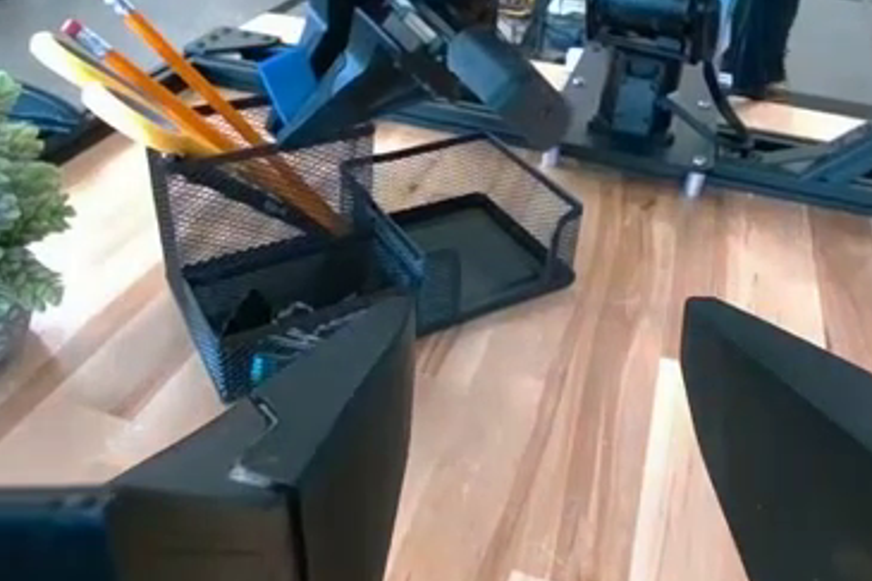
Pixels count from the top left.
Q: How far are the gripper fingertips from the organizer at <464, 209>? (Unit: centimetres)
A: 40.4 centimeters.
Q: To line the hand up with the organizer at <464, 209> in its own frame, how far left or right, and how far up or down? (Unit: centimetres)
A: Left by 3.0 centimeters / down by 12.3 centimeters.
